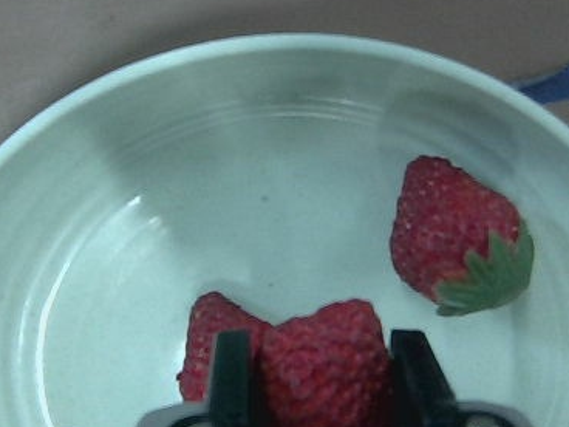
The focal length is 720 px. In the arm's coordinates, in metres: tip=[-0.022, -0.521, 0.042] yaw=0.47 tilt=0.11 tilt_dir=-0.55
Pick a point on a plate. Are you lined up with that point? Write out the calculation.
Plate: pixel (235, 164)
Going straight down, the gripper lands at: (322, 372)
Error right in the picture ≈ -0.018 m
Error up in the picture ≈ 0.039 m
Picture right, in the arm's axes = (cos(yaw), sin(yaw)) = (cos(0.47), sin(0.47)) = (0.892, 0.453)
Picture up, in the arm's axes = (-sin(yaw), cos(yaw)) = (-0.453, 0.892)
Move = error right · picture right + error up · picture up = -0.018 · (0.892, 0.453) + 0.039 · (-0.453, 0.892) = (-0.034, 0.027) m
Goal = tip + move = (-0.022, -0.521) + (-0.034, 0.027) = (-0.056, -0.494) m
Length of the move = √((-0.034)² + 0.027²) = 0.043 m
Lined up (within 0.02 m)? 0.043 ≥ 0.02, so no
